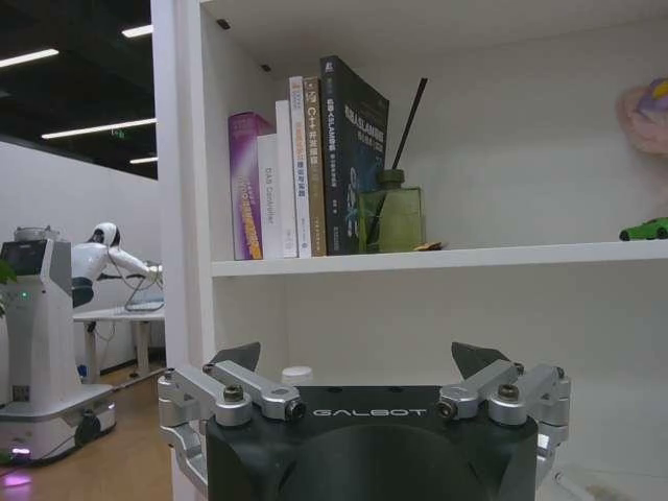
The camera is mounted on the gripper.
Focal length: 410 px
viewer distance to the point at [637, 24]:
0.605 m
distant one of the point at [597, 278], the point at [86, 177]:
the point at [86, 177]
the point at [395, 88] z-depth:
0.694 m
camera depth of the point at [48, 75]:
5.673 m
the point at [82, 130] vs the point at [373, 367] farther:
the point at [82, 130]
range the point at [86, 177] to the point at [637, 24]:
4.546 m
